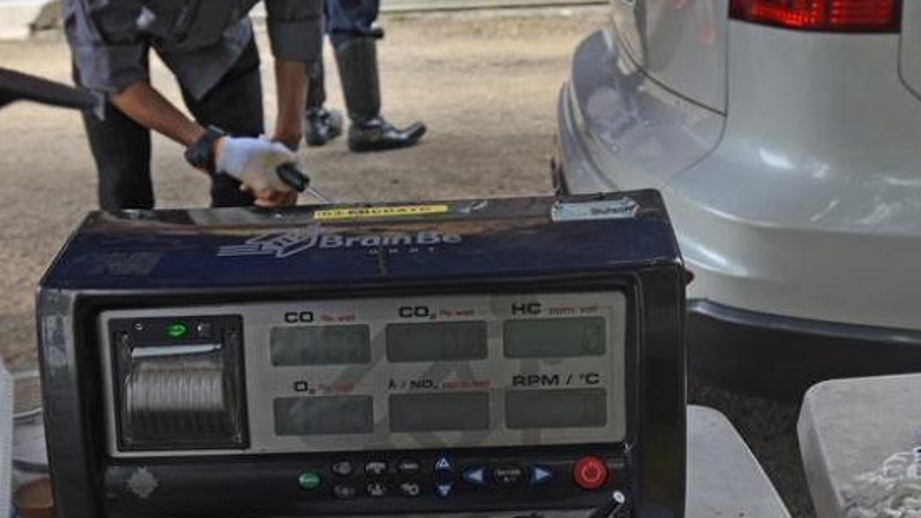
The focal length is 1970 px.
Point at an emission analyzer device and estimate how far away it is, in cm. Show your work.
Pixel: (365, 378)
Opposite edges: (44, 393), (681, 363)
Size in the image = sqrt((681 - 44)^2 + (393 - 363)^2) = 638 px
Actual size: about 40.9 cm
Depth = focal length * actual size / size in the image = 1970 * 40.9 / 638 = 126.3 cm
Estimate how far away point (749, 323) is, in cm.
180.1
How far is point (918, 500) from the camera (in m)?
1.232
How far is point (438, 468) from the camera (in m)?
1.267
